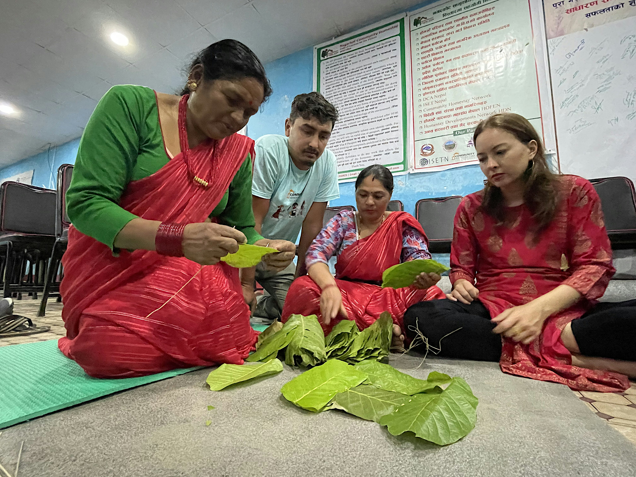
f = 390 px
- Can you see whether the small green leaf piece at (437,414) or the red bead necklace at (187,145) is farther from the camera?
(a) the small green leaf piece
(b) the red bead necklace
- (b)
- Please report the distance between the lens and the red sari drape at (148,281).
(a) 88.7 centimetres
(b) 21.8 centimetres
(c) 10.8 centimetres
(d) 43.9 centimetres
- (a)
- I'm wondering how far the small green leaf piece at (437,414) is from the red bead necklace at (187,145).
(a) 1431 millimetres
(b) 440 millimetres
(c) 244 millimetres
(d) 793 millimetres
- (d)
